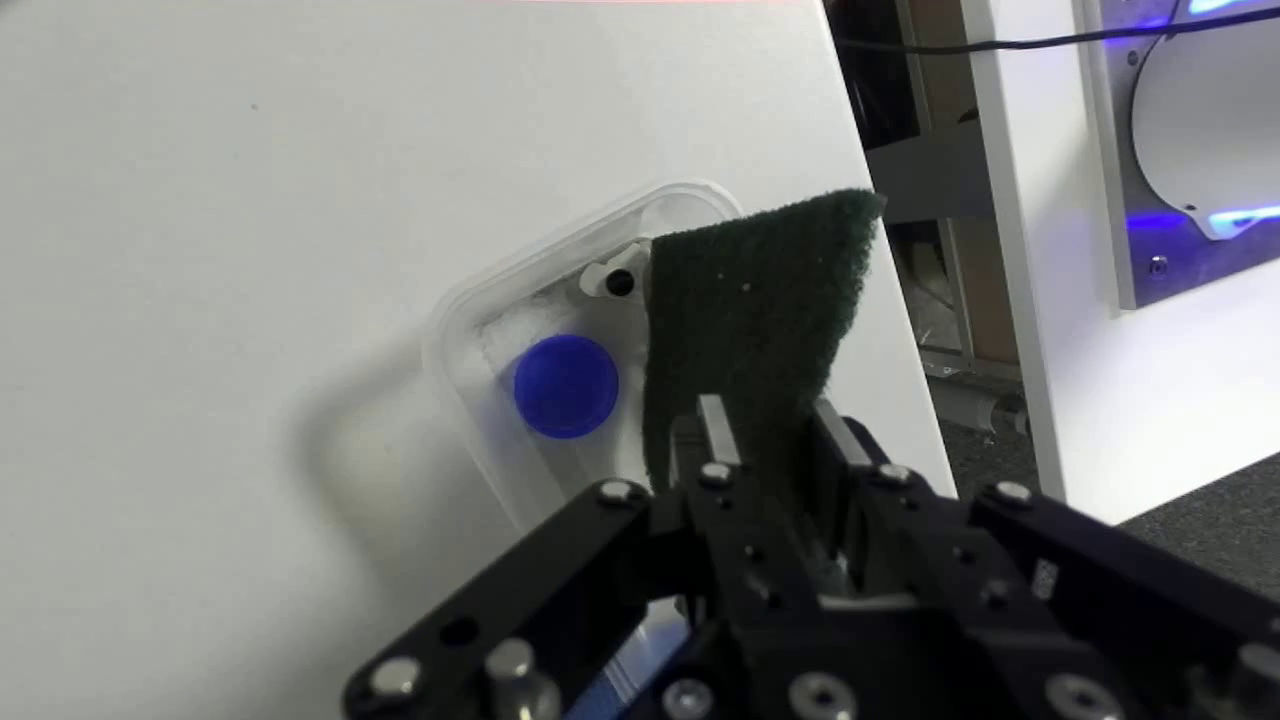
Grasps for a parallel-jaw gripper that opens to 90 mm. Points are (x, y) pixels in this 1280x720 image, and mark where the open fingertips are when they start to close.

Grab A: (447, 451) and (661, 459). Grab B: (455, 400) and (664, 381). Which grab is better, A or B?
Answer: B

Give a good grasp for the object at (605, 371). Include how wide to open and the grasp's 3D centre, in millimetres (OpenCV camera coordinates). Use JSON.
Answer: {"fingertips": [[503, 438], [621, 328]], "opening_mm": 61, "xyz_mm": [-30, 7, 277]}

